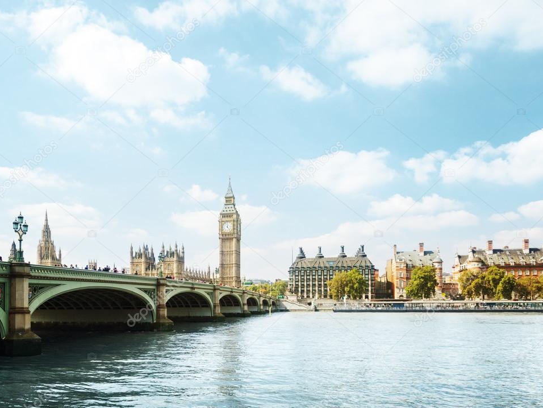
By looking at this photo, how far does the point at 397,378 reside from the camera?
29.2 meters

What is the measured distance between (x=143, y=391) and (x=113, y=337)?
29.0m

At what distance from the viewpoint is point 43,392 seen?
80.6 feet

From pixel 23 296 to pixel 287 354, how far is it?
718 inches

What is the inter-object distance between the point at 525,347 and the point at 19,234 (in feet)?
127

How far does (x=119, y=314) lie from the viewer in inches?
2405

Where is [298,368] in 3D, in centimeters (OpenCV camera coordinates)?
(161, 978, 3264)

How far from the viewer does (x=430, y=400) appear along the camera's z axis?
77.4 ft

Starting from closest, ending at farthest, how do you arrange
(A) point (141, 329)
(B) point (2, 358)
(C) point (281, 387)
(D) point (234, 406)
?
(D) point (234, 406), (C) point (281, 387), (B) point (2, 358), (A) point (141, 329)

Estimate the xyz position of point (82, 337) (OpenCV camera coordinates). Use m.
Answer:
(-17.97, 12.67, 52.19)

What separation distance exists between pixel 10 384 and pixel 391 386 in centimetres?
1816

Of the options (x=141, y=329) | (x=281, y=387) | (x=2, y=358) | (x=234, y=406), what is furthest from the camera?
(x=141, y=329)

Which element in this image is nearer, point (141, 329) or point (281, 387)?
point (281, 387)

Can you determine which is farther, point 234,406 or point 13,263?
point 13,263

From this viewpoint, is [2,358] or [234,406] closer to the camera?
[234,406]

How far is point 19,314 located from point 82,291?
53.8ft

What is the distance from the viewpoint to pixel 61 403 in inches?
894

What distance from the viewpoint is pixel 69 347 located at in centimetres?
4255

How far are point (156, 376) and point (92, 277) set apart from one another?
17.1 m

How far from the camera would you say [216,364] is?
113 feet

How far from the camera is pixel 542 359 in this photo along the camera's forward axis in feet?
122

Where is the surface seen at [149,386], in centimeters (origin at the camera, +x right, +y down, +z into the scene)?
(-593, 882, 2665)

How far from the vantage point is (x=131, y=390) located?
25.6 m
